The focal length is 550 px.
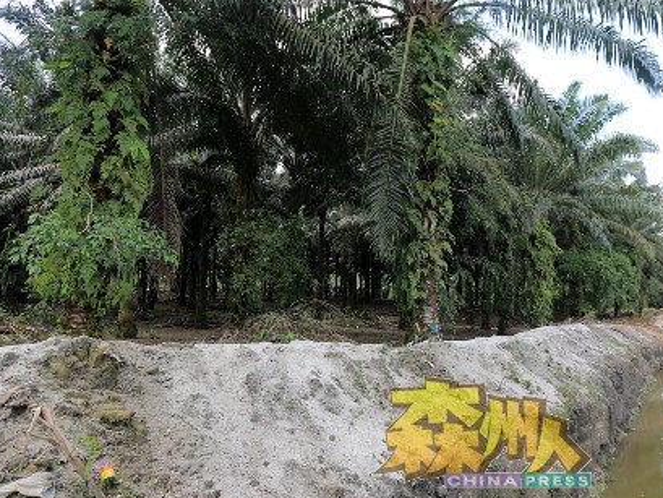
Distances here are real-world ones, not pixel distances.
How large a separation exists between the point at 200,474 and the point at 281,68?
7086 millimetres

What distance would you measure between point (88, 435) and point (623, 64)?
30.2ft

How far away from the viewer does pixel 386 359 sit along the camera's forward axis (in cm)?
621

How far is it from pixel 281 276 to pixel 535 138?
7.22m

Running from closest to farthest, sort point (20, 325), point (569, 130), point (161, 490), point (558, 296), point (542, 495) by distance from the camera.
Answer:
point (161, 490), point (542, 495), point (20, 325), point (569, 130), point (558, 296)

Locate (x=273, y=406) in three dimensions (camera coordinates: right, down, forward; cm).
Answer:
(-50, 139, 485)

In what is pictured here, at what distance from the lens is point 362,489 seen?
170 inches

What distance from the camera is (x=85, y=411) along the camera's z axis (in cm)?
410

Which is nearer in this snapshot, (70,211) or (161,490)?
(161,490)

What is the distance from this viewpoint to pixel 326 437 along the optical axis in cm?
475

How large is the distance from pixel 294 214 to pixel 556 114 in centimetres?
646

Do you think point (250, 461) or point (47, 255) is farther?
point (47, 255)

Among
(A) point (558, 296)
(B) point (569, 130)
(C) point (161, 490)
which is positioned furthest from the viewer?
(A) point (558, 296)

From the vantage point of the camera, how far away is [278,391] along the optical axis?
16.4 feet

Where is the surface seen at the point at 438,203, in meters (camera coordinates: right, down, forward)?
(1.77, -0.74, 8.86)

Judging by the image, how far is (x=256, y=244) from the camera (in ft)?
36.1

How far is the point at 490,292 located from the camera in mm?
15980

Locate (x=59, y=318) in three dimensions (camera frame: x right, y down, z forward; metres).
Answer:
(-3.17, 0.83, 6.81)

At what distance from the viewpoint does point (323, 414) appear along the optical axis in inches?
197

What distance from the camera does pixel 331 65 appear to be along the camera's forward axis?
806cm

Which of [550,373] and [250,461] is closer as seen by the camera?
[250,461]

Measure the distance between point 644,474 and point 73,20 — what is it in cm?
1022

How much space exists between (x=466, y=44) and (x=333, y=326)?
18.7 feet
